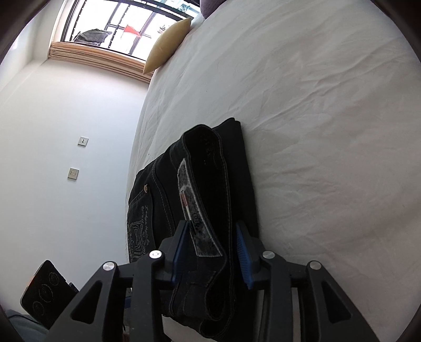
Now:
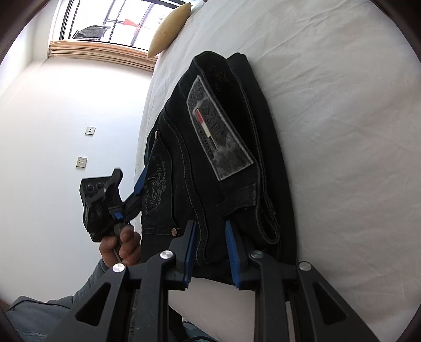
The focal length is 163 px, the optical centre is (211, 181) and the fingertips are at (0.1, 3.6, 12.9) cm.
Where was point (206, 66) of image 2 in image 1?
[197, 139]
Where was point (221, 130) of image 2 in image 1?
[199, 220]
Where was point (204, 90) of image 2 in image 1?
[187, 179]
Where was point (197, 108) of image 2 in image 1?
[183, 190]
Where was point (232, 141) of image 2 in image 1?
[207, 234]
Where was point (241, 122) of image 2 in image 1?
[220, 215]
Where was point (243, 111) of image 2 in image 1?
[224, 204]
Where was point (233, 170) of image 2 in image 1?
[207, 254]
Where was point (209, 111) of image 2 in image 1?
[190, 200]
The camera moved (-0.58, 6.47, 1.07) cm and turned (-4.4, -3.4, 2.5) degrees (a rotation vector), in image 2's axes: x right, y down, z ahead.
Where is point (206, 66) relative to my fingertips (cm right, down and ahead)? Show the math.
In image 1: (197, 139)
Lens distortion: too large to triangulate
Depth by eye ≈ 11.8 cm
Right of the camera ≈ -0.4 cm
Down from the camera ≈ -10.2 cm
Offset = (right, down, depth) - fingertips = (-0.4, -10.2, 11.8) - (0.1, 3.6, 12.9) = (-0.5, -13.8, -1.1) cm
Between the fingers? no
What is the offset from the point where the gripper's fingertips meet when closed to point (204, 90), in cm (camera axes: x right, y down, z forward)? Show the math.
In image 1: (187, 179)
Lens distortion: too large to triangulate
Depth by eye ≈ 11.7 cm
Right of the camera ≈ -0.5 cm
Down from the camera ≈ -7.4 cm
Offset = (right, down, depth) - fingertips = (-0.5, -7.4, 11.7) - (0.1, 3.6, 12.9) = (-0.6, -11.0, -1.2) cm
Between the fingers? no
